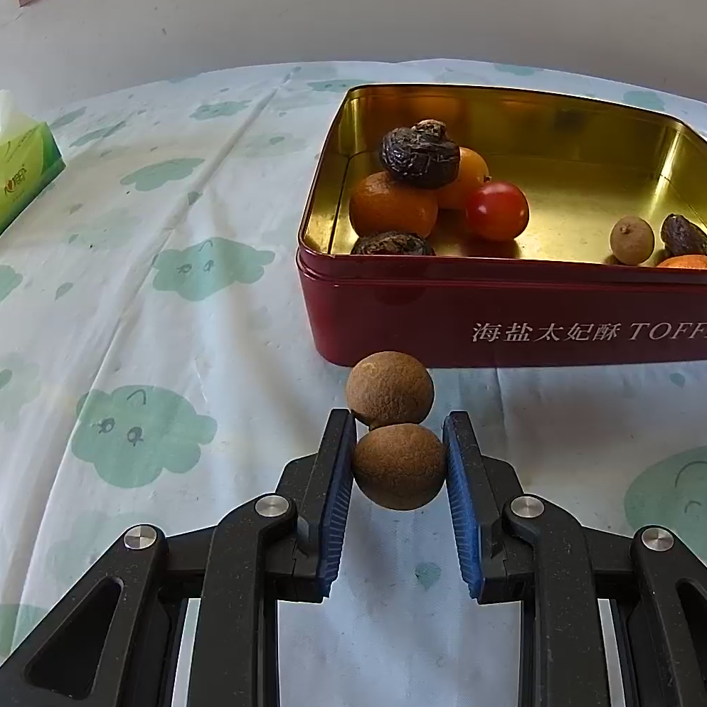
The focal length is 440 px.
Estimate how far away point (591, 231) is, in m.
0.23
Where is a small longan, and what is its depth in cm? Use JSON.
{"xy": [631, 240], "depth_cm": 19.1}
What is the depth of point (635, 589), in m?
0.06
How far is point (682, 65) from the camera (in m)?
0.50
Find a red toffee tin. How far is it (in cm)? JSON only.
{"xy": [559, 326], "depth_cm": 14.6}
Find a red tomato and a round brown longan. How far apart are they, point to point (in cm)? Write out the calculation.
Red tomato: pixel (496, 210), depth: about 20.0 cm
Round brown longan: pixel (399, 466), depth: about 10.2 cm
Gap in the image plane: about 9.7 cm
Depth gap = 20.0 - 10.2 = 9.8 cm
Total distance = sqrt(gap in the image plane^2 + depth gap^2) = sqrt(9.7^2 + 9.8^2) = 13.8 cm
